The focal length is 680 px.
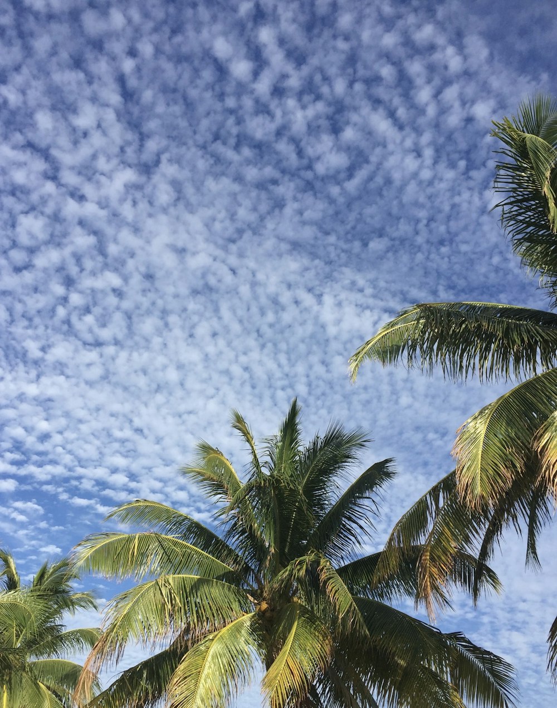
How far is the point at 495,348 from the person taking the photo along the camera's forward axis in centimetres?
955

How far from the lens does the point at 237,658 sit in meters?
10.3

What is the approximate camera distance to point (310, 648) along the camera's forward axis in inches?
396

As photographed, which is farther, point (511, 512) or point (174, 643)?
point (174, 643)

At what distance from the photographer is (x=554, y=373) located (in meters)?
8.50

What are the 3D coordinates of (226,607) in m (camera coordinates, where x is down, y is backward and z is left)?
(4.38, -11.72, 0.89)

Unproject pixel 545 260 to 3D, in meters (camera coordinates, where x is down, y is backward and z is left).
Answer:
(-1.31, -9.52, -3.73)

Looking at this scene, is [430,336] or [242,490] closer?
[430,336]

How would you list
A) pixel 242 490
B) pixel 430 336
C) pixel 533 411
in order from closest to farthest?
pixel 533 411
pixel 430 336
pixel 242 490

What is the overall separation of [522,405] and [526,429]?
0.30 meters

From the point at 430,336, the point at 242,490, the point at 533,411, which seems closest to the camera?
the point at 533,411

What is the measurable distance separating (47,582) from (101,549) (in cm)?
854

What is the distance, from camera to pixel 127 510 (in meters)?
13.0

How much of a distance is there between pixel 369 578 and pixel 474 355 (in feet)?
17.9

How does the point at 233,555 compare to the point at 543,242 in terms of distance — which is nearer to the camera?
the point at 543,242

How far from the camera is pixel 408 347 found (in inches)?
404

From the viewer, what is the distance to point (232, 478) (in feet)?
45.1

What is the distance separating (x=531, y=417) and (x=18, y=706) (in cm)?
1416

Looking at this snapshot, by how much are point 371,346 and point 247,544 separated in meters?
5.32

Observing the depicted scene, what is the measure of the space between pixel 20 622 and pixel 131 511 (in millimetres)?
4226

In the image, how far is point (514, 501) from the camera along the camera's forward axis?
9336 mm

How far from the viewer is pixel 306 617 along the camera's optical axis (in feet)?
36.0

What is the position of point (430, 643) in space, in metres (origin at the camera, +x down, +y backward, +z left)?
(4.65, -10.91, -2.45)
